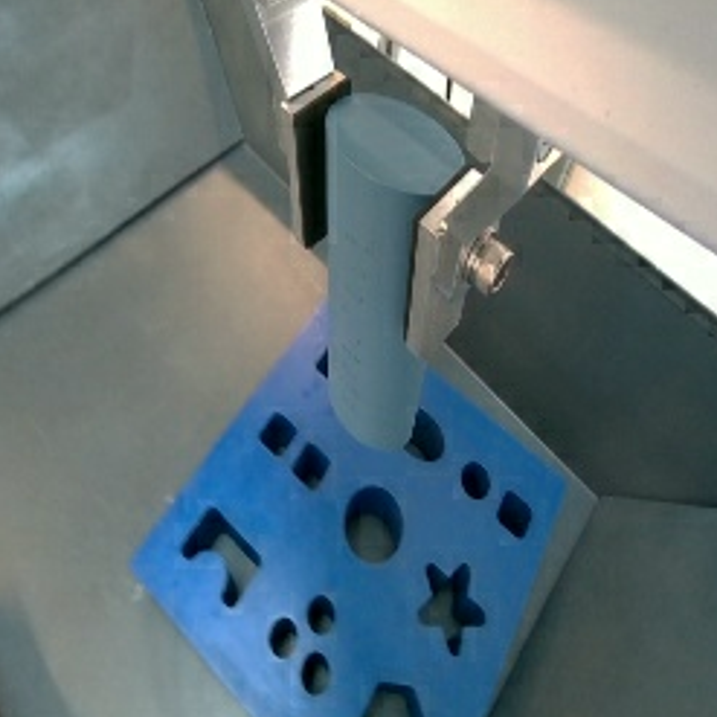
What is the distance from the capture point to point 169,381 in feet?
1.367

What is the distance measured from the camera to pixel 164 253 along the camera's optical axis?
0.478 m

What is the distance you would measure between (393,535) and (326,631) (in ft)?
0.259

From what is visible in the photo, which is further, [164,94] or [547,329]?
[164,94]

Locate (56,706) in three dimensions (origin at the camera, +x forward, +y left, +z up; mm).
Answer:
(308, 210, -182)

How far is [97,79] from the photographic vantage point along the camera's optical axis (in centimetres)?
46.8

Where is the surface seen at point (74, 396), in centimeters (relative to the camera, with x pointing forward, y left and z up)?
(40.4, 25.8, -2.6)

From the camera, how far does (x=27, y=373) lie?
41.0 cm

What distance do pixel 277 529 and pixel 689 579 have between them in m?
0.284

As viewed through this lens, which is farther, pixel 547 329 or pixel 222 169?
pixel 222 169

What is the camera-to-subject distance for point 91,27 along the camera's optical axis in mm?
464

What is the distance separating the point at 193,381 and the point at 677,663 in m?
0.397

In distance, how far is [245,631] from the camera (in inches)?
11.44

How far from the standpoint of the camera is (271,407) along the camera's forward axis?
1.173 feet

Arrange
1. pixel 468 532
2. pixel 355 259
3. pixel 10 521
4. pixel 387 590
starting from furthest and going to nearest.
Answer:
pixel 10 521 → pixel 468 532 → pixel 387 590 → pixel 355 259

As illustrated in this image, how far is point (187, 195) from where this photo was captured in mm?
515

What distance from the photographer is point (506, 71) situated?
7.2 centimetres

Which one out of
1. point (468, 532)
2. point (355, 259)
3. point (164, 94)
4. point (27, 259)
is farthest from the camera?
point (164, 94)

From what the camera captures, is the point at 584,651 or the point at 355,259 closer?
the point at 355,259

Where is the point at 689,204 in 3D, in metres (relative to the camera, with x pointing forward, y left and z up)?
(0.061, -0.045, 0.016)

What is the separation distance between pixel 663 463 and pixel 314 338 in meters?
0.286

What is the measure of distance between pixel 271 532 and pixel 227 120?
39.4 centimetres
